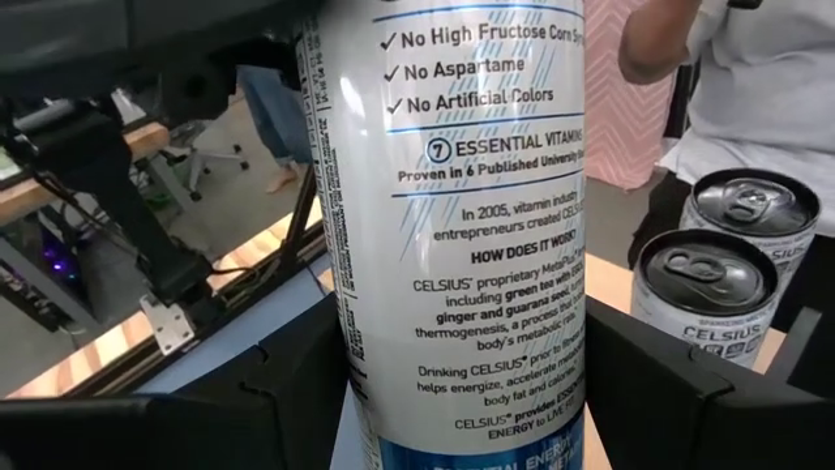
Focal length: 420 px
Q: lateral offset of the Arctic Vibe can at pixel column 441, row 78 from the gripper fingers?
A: The TCP must translate sideways to align with the Arctic Vibe can at pixel column 441, row 78, by 0.7 cm left.
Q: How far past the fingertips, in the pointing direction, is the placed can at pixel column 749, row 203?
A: Depth-wise, along the approach, the placed can at pixel column 749, row 203 lies in front of the fingers by 14.5 cm.
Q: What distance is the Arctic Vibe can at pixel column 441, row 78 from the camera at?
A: The Arctic Vibe can at pixel column 441, row 78 appears at a camera distance of 6.6 cm.
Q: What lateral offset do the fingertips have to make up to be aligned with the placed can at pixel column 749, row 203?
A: Compared with the fingertips, the placed can at pixel column 749, row 203 sits off to the side by 18.4 cm right.
